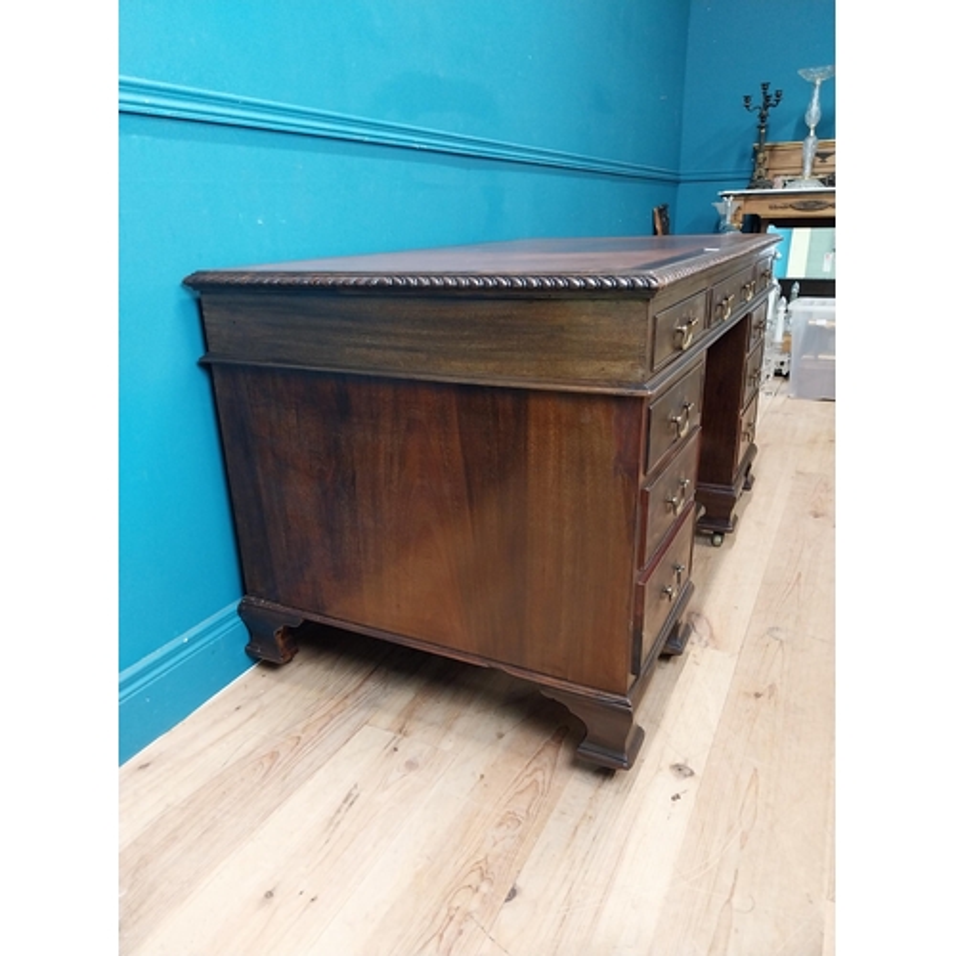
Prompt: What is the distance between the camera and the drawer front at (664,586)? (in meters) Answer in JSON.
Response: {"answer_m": 2.04}

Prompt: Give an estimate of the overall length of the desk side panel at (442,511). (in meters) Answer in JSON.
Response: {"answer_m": 0.82}

